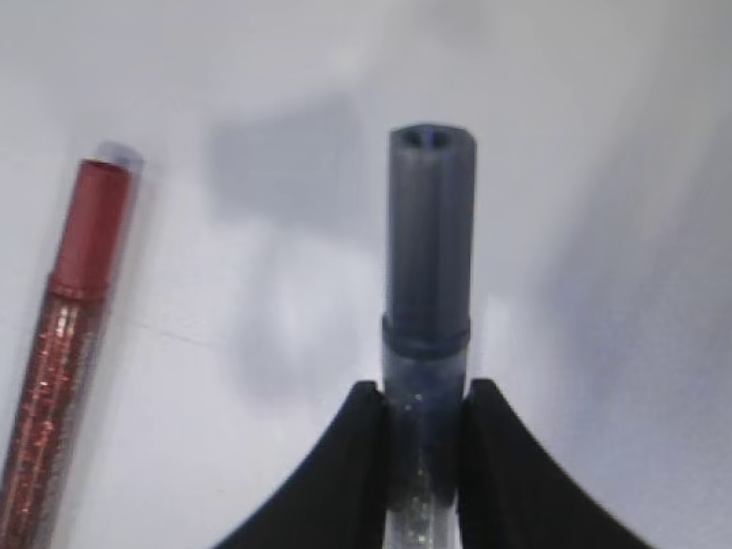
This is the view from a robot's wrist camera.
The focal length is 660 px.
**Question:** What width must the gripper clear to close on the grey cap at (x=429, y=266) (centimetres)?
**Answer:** 1.2 centimetres

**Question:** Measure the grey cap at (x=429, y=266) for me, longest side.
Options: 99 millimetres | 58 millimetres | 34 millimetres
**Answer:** 34 millimetres

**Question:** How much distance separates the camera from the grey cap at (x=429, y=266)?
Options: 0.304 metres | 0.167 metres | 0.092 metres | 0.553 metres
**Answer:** 0.092 metres

